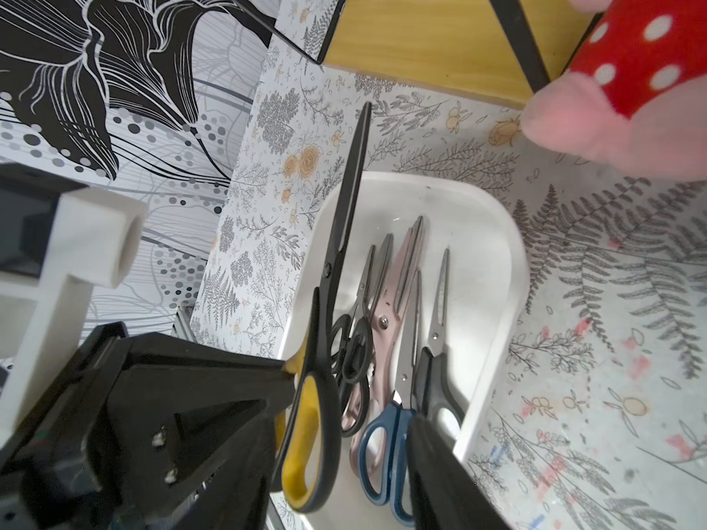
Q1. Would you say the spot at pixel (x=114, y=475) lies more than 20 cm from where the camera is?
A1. Nope.

